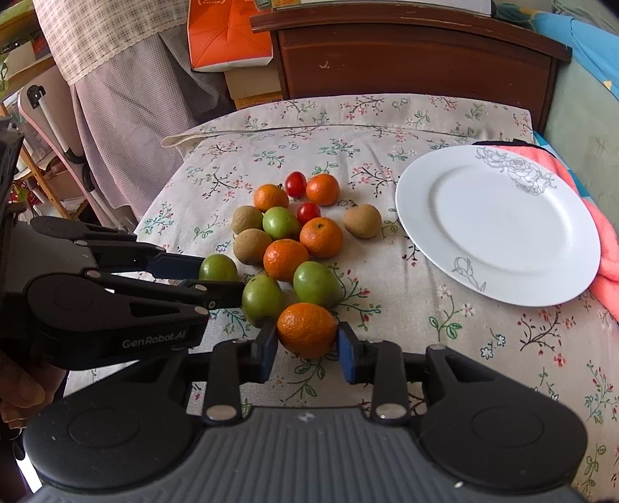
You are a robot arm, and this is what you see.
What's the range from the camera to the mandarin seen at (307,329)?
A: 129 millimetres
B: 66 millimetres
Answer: A: 129 millimetres
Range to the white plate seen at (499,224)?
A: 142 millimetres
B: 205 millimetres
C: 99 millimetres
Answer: B: 205 millimetres
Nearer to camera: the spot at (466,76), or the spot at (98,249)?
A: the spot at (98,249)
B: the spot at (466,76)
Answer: A: the spot at (98,249)
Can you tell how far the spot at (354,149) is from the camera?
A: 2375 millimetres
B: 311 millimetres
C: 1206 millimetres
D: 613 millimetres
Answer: B: 311 millimetres
